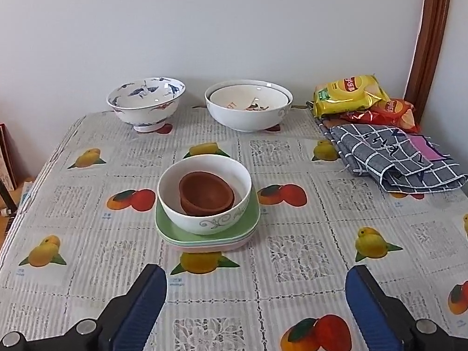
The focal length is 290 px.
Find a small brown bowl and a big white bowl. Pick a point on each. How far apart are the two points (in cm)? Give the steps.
Small brown bowl: pixel (205, 194), depth: about 37.5 cm
Big white bowl: pixel (269, 96), depth: about 67.6 cm
Difference in the image plane: about 26.2 cm
Depth difference = 67.6 - 37.5 = 30.1 cm
Total distance = sqrt(difference in the image plane^2 + depth difference^2) = sqrt(26.2^2 + 30.1^2) = 39.9 cm
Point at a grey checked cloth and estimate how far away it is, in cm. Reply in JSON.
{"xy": [370, 154], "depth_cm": 48.2}
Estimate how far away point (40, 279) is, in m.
0.30
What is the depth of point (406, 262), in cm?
37.4
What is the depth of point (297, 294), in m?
0.33
